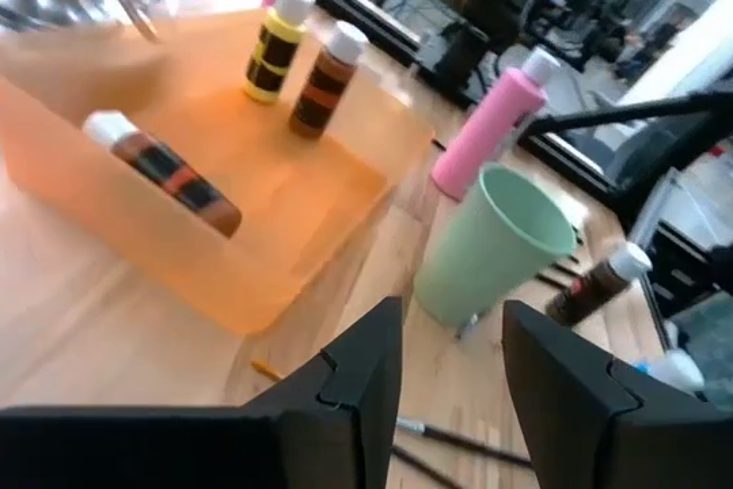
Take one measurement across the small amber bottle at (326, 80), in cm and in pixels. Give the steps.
Real size ≈ 3.0 cm
Edge pixels: (311, 72), (344, 89)
Size in pixels = √((344 − 311)² + (89 − 72)²) = 37 px
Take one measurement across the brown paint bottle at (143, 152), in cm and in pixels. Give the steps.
Real size ≈ 10.6 cm
Edge pixels: (91, 114), (239, 222)
Size in pixels = √((239 − 91)² + (222 − 114)²) = 183 px
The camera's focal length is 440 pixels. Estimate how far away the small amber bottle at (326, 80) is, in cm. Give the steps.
Distance = focal length × real size / size in pixels = 440 × 3.0 / 37 = 35.7 cm
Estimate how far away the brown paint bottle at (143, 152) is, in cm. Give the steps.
Distance = focal length × real size / size in pixels = 440 × 10.6 / 183 = 25.5 cm
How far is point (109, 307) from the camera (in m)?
0.216
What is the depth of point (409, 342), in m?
0.305
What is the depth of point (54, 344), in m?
0.194
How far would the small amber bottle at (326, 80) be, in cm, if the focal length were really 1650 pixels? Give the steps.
Distance = focal length × real size / size in pixels = 1650 × 3.0 / 37 = 133.8 cm
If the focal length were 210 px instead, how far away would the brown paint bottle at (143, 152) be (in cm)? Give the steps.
Distance = focal length × real size / size in pixels = 210 × 10.6 / 183 = 12.2 cm
